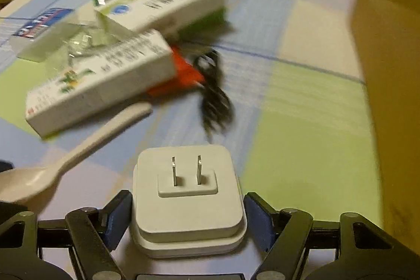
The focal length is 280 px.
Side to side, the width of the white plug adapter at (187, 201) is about 5 centimeters.
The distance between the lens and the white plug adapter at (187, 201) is 13 centimeters.
